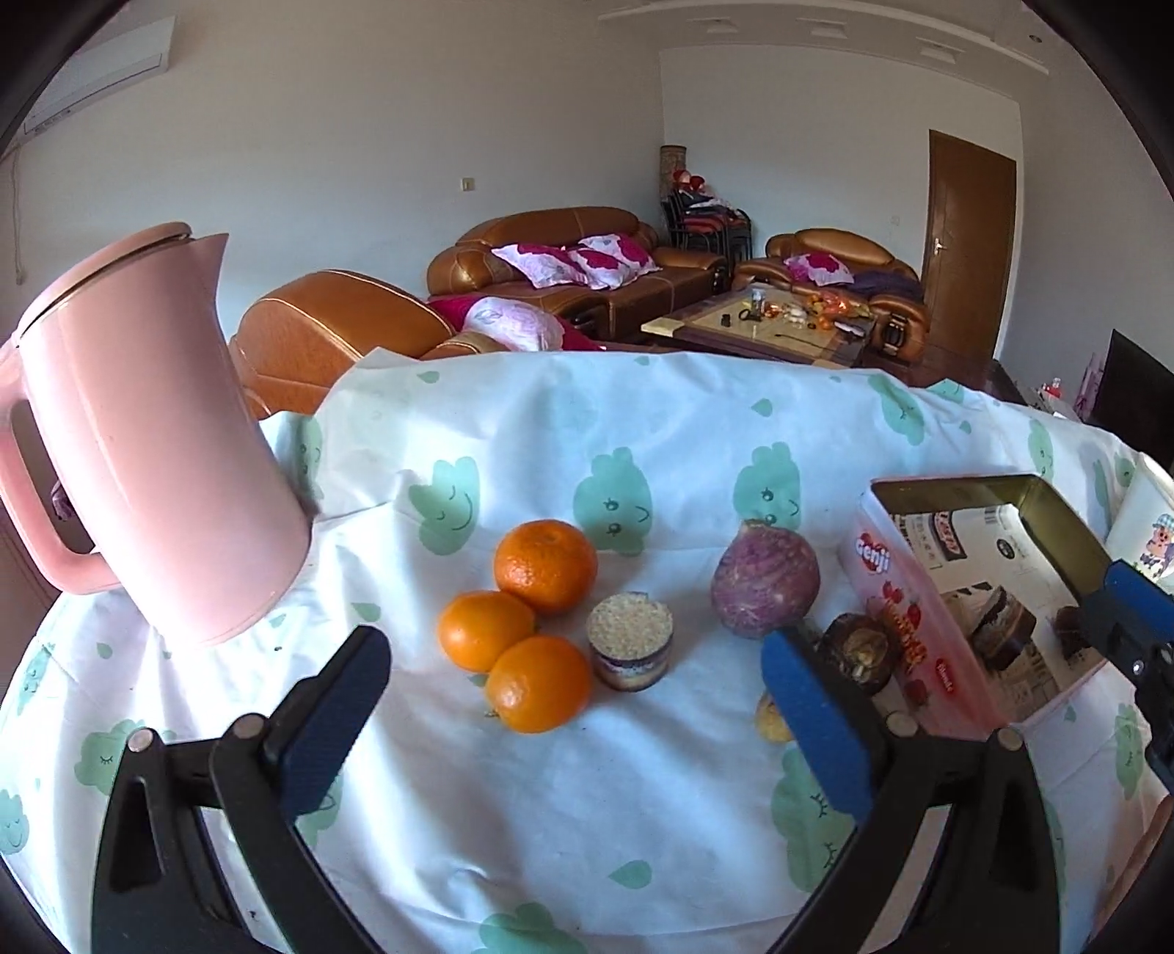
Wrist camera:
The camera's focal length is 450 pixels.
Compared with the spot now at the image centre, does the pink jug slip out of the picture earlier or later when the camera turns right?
earlier
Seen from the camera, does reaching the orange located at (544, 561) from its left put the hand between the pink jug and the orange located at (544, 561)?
yes
